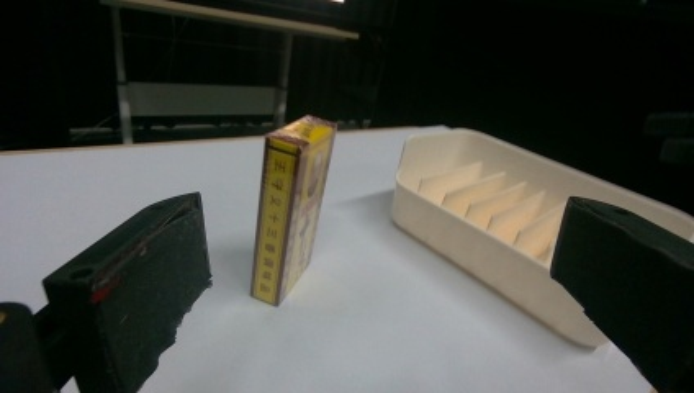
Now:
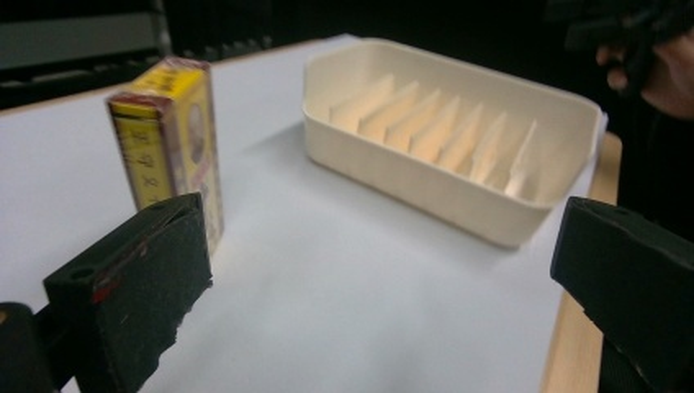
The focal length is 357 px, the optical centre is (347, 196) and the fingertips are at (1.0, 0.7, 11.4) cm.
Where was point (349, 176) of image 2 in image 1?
[427, 243]
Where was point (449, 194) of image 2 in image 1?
[522, 276]
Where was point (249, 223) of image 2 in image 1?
[330, 262]
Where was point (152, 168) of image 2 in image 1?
[280, 190]
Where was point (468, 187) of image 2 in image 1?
[543, 271]
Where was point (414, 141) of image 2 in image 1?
[495, 221]
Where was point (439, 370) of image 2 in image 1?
out of view
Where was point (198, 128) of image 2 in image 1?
[317, 170]
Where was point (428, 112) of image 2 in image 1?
[511, 198]
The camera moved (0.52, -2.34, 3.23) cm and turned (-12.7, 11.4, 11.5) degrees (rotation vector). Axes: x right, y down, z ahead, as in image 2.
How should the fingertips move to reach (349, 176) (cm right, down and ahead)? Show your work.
Same point in image 1: (427, 243)
Lens distortion: small
Corrected for the turn = (427, 243) rotated by (12.7, -11.4, -11.5) degrees = (354, 154)
Shift in y = 154 − 176 = -22 px
Pixels from centre = 154 − 196 = -42 px
Depth = (focal length × move down − pixels from centre × move ahead) ÷ shift = (357 × (-2.34) − (-42) × 3.23) ÷ (-22) = (-835.38 − (-135.66)) ÷ (-22) = -699.72 ÷ (-22) = 31.8 cm
Right of the camera = (x − centre x) × depth ÷ focal length = (349 − 347) × 31.8 ÷ 357 = 0.2 cm
Down from the camera = (y − centre y) × depth ÷ focal length = (176 − 196) × 31.8 ÷ 357 = -1.8 cm
From the fingertips = (right, down, depth) − fingertips = (0.2, -1.8, 31.8) − (1.0, 0.7, 11.4) = (-0.8, -2.5, 20.4) cm
Between the fingers? no
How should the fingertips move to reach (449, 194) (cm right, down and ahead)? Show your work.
Same point in image 1: (522, 276)
Lens distortion: small
Corrected for the turn = (522, 276) rotated by (12.7, -11.4, -11.5) degrees = (443, 167)
Shift in y = 167 − 194 = -27 px
Pixels from centre = 167 − 196 = -29 px
Depth = (focal length × move down − pixels from centre × move ahead) ÷ shift = (357 × (-2.34) − (-29) × 3.23) ÷ (-27) = (-835.38 − (-93.67)) ÷ (-27) = -741.71 ÷ (-27) = 27.5 cm
Right of the camera = (x − centre x) × depth ÷ focal length = (449 − 347) × 27.5 ÷ 357 = 7.9 cm
Down from the camera = (y − centre y) × depth ÷ focal length = (194 − 196) × 27.5 ÷ 357 = -0.2 cm
From the fingertips = (right, down, depth) − fingertips = (7.9, -0.2, 27.5) − (1.0, 0.7, 11.4) = (6.9, -0.9, 16.1) cm
Between the fingers? no
